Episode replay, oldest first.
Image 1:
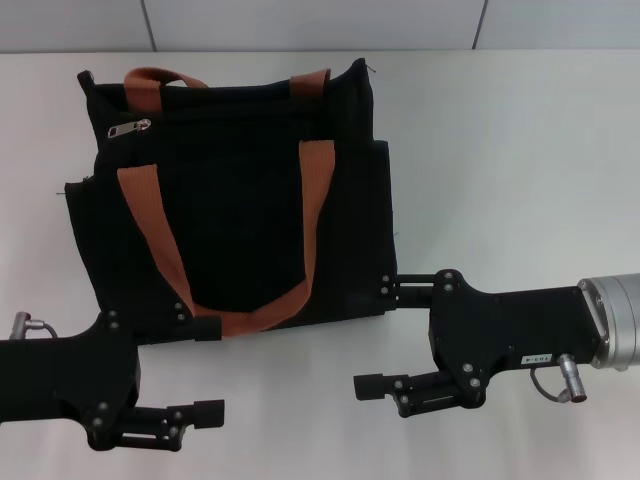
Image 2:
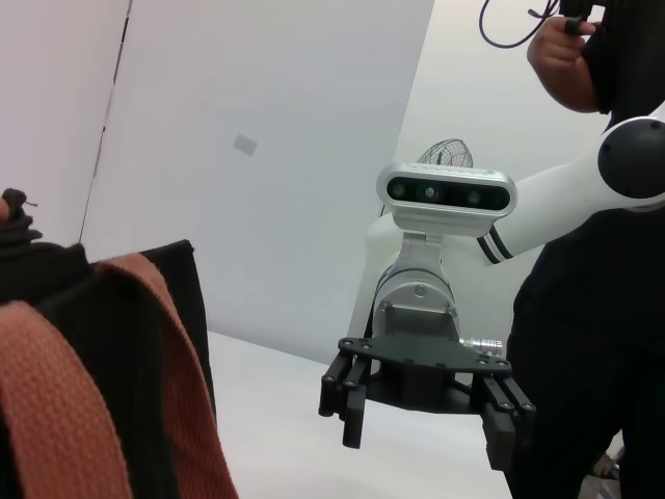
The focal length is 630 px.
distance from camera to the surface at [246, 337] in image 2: 916 mm
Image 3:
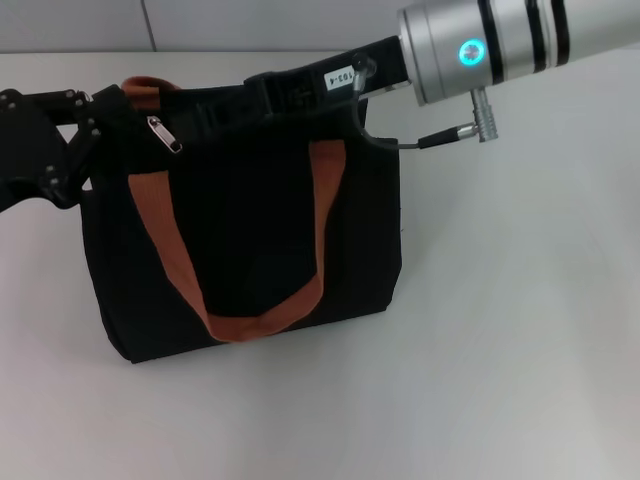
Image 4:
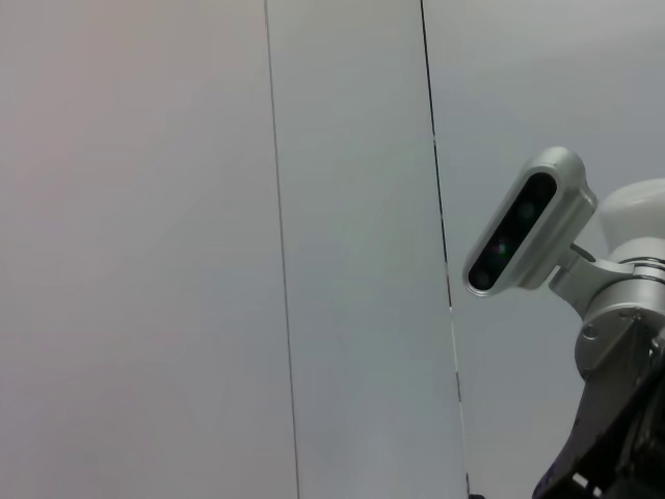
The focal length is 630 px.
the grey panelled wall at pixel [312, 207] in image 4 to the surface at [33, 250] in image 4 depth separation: 267 mm
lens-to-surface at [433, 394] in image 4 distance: 889 mm
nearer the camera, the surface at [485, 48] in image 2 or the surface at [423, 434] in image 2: the surface at [423, 434] in image 2
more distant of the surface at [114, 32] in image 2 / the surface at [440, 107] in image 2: the surface at [440, 107] in image 2
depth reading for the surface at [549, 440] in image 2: 975 mm
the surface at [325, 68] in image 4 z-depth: 770 mm
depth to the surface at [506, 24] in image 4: 908 mm
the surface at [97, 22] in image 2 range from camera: 802 mm
